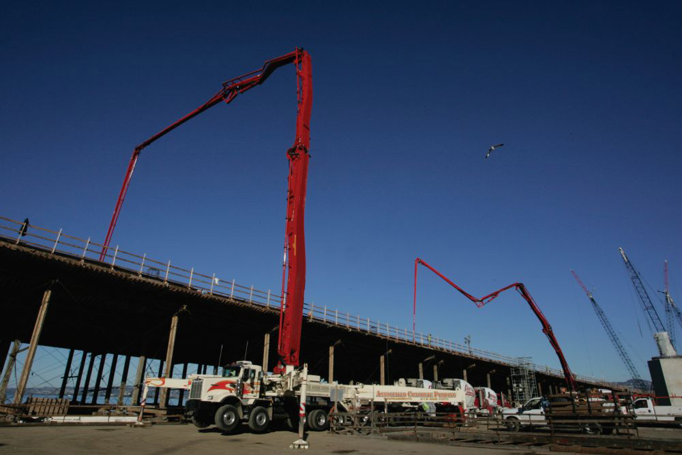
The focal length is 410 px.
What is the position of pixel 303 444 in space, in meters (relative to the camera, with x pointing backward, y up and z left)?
(-14.42, -7.57, 1.32)

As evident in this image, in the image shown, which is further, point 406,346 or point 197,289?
point 406,346

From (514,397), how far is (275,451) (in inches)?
2710

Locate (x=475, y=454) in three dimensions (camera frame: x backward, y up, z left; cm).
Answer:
(-1293, -711, -422)

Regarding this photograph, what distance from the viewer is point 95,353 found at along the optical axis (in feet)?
138

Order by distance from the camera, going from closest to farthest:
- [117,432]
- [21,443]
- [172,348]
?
[21,443] < [117,432] < [172,348]

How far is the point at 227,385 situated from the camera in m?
18.9

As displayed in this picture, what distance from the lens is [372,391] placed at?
82.1 ft

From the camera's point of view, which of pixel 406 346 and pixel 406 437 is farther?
pixel 406 346

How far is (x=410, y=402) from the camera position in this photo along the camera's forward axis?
88.8ft

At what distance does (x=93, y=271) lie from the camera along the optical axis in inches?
941

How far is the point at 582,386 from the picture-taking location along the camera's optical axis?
79250mm

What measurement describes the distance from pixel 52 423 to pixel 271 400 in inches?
424

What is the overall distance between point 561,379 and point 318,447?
262 ft

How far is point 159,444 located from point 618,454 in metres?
14.8

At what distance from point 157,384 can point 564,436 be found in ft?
57.7

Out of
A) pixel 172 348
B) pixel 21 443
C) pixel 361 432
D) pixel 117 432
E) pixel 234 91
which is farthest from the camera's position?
pixel 234 91

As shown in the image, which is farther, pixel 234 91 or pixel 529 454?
pixel 234 91

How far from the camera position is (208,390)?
18.6m

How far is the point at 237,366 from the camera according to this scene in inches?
783

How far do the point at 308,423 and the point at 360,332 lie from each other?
17552mm

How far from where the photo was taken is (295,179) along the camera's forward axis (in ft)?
80.5

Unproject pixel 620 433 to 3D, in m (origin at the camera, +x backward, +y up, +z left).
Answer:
(-16.08, -8.02, -10.87)
